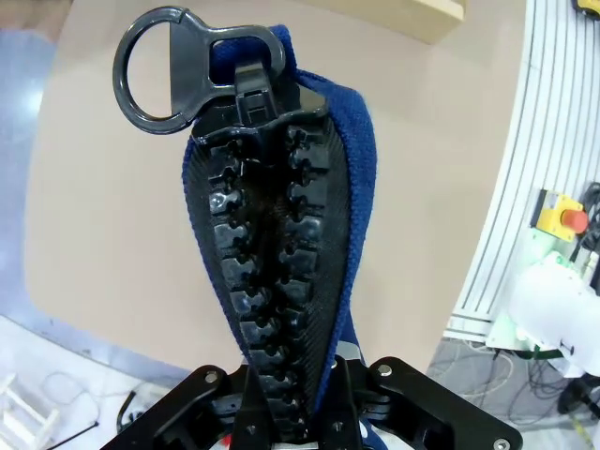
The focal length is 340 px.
How long would a straight line from the surface at [250, 252] to the pouch at pixel [351, 168] be? about 3 centimetres
Determine whether the surface at [302, 239] or the surface at [70, 130] is closer to the camera. the surface at [302, 239]
Now determine: the surface at [186, 354] or the pouch at pixel [351, 168], which is farther from the camera? the surface at [186, 354]
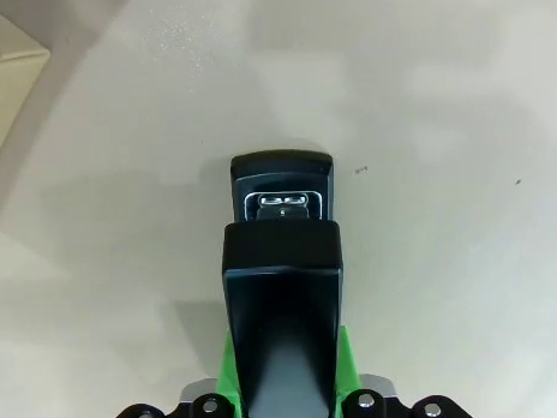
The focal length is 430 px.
How long would a straight line from the surface at [1, 169] to the stapler at pixel [283, 282] be? about 12 centimetres
Determine whether the stapler at pixel [283, 282] or the surface at [132, 103] is closer to the camera. the stapler at pixel [283, 282]
Now determine: the surface at [247, 268] or the surface at [173, 64], which is farther from the camera? the surface at [173, 64]
